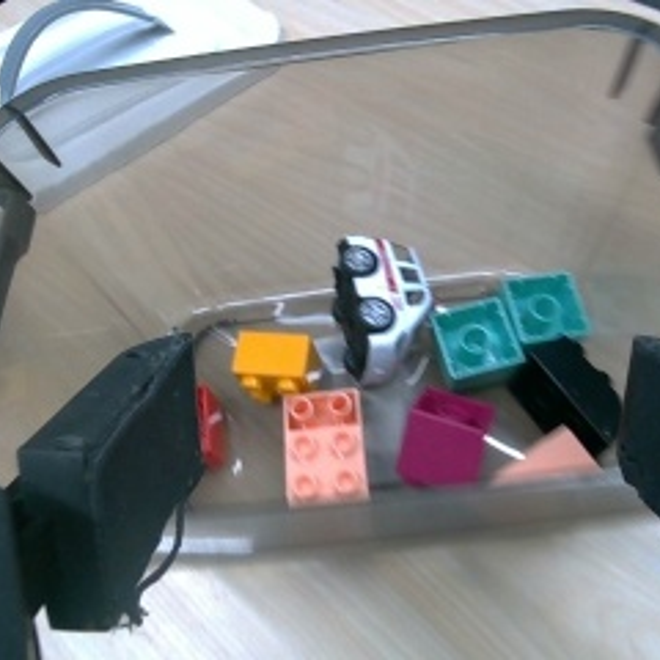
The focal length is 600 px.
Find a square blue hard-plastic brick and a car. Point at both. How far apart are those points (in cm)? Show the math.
Square blue hard-plastic brick: pixel (479, 350), depth: about 25.6 cm
Car: pixel (383, 301), depth: about 24.9 cm
Offset in the image plane: about 4.6 cm
Depth offset = 25.6 - 24.9 = 0.7 cm
Straight-line distance = sqrt(offset in the image plane^2 + depth offset^2) = sqrt(4.6^2 + 0.7^2) = 4.7 cm
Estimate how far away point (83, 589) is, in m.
0.067
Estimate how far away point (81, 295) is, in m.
0.243
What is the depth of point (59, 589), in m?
0.067
